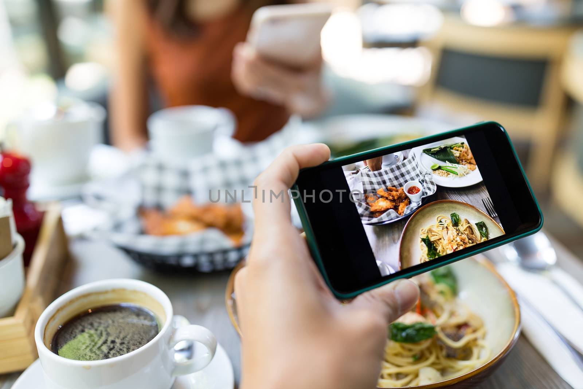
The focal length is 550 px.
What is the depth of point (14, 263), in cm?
43.9
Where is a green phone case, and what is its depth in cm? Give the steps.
Pixel: (407, 272)
Endpoints: (309, 249), (526, 179)
Span in pixels = sqrt((526 - 309)^2 + (249 - 179)^2) = 228 px
Actual span ≈ 15.0 cm
Distance = focal length * actual span / span in pixels = 550 * 15.0 / 228 = 36.2 cm
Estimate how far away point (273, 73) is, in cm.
81.3
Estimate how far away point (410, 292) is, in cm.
36.5
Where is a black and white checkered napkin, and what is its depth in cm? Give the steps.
Pixel: (195, 185)
Endpoints: (93, 236), (289, 143)
Span in pixels = sqrt((289 - 93)^2 + (236 - 143)^2) = 217 px
Actual span ≈ 27.1 cm
Distance = focal length * actual span / span in pixels = 550 * 27.1 / 217 = 68.7 cm
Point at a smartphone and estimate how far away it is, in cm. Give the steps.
Pixel: (413, 206)
Endpoints: (306, 234), (525, 178)
Span in pixels = sqrt((525 - 306)^2 + (234 - 178)^2) = 226 px
Actual span ≈ 15.9 cm
Distance = focal length * actual span / span in pixels = 550 * 15.9 / 226 = 38.7 cm
